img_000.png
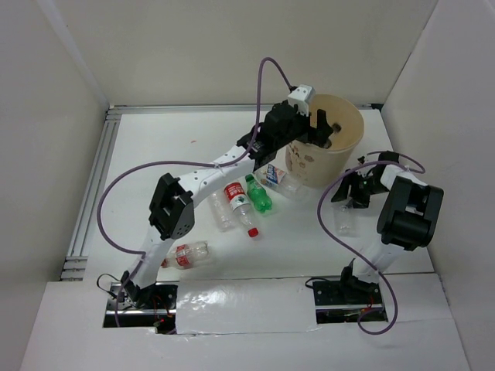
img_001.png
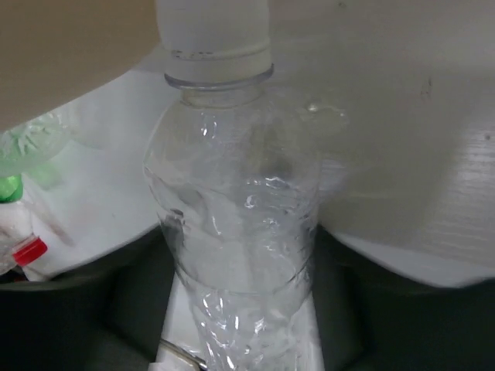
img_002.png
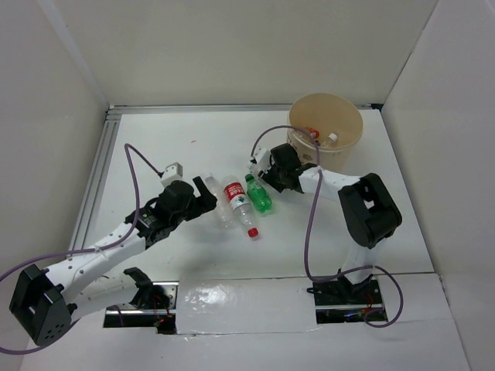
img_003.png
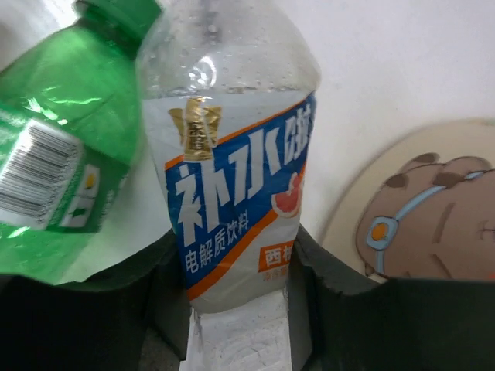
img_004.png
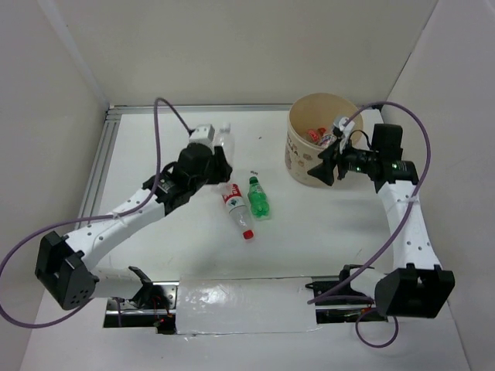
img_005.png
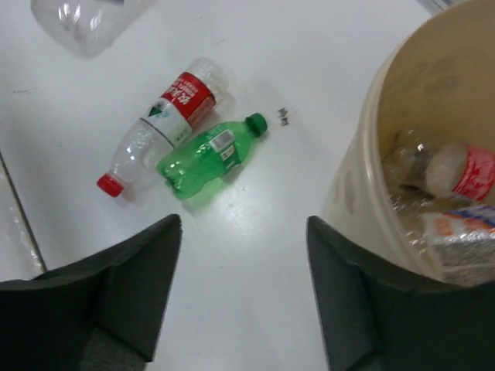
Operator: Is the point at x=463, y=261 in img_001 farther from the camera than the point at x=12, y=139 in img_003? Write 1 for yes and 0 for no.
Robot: 1
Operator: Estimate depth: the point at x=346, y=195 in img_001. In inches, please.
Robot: 5.2
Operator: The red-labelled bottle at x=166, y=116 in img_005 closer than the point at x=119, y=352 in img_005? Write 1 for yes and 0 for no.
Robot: 0
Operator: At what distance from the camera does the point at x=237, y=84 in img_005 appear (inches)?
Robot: 18.5
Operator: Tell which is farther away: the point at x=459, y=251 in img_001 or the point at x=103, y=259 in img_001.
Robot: point at x=459, y=251 in img_001
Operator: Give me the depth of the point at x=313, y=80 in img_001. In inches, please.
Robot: 4.4
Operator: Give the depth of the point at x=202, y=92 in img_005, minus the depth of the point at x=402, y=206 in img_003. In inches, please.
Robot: 10.1
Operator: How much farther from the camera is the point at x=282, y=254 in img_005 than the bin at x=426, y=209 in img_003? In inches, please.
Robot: 9.9
